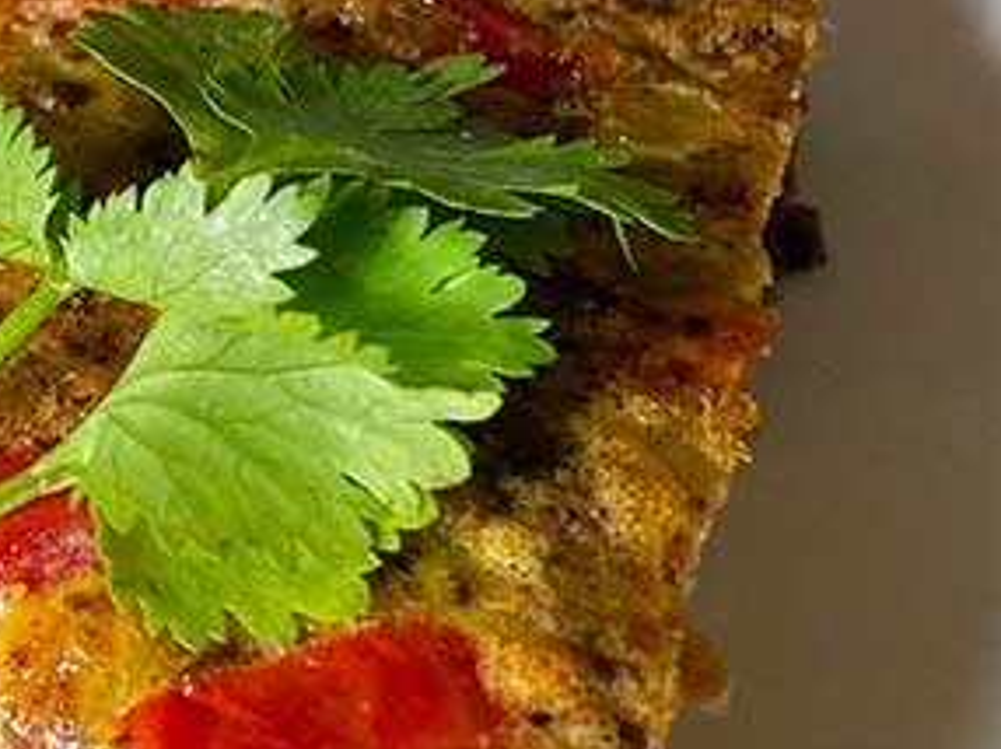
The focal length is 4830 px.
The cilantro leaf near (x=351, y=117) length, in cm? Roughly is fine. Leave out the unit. 4
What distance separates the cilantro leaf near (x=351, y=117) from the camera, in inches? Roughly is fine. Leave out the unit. 13
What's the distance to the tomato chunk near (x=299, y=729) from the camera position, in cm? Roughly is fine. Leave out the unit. 31
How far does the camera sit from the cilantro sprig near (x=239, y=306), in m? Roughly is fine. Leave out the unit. 0.32
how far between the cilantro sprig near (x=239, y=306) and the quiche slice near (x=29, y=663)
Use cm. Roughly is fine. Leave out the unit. 3
